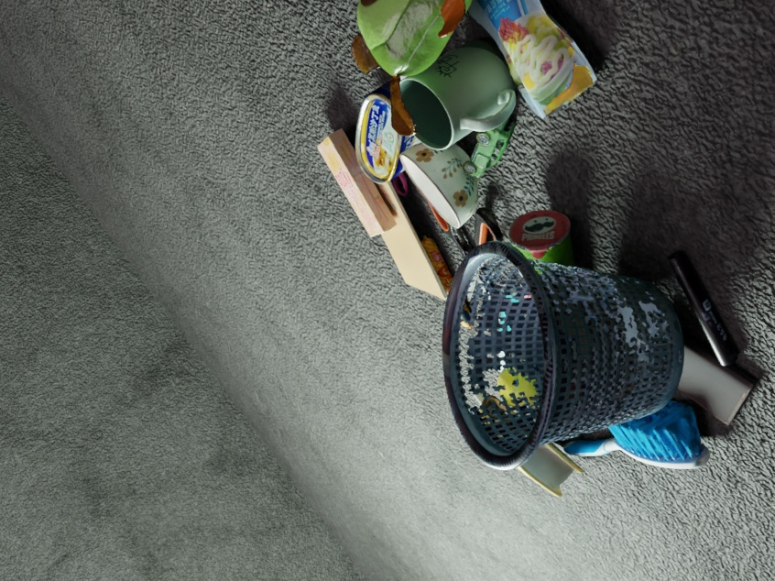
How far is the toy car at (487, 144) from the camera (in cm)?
94.7
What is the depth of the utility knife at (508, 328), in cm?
118.4
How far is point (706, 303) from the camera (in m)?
0.853
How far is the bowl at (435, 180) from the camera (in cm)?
101.3
